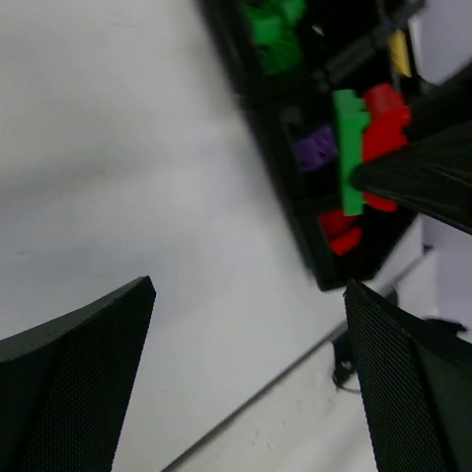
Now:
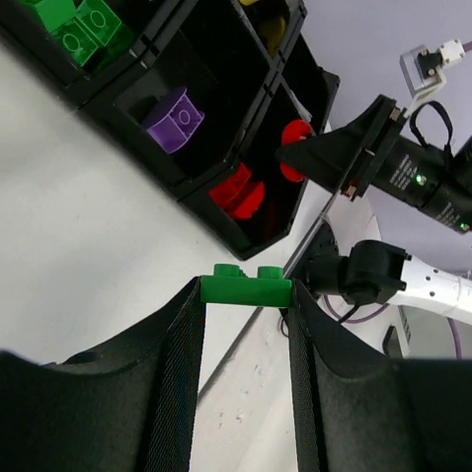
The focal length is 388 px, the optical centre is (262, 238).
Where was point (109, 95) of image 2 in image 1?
[279, 105]
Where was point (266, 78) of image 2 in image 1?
hidden
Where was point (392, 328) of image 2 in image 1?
hidden
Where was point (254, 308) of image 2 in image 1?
[313, 344]
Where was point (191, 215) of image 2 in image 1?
[292, 234]
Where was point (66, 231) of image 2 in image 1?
[200, 204]
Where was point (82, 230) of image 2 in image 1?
[211, 209]
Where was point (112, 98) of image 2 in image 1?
[280, 108]
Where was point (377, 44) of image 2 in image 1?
out of view
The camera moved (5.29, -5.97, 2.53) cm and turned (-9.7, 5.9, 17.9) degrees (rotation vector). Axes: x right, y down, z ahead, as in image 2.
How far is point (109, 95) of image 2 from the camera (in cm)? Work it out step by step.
Match in image 1: (279, 105)
Lens distortion: small
With the camera's turn undone = (279, 105) rotated by (9.7, -5.9, -17.9) degrees = (183, 34)
Shift in x = 183 − 109 = 74 px
Pixels from centre = 183 − 262 = -79 px
Depth = (focal length × move right − pixels from centre × move ahead) / shift = (388 × 5.29 − (-79) × 2.53) / 74 = (2052.52 − (-199.87)) / 74 = 2252.39 / 74 = 30.4 cm
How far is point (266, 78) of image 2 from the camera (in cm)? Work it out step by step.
Match in image 1: hidden, so can't triangulate
Depth ≈ 40.8 cm
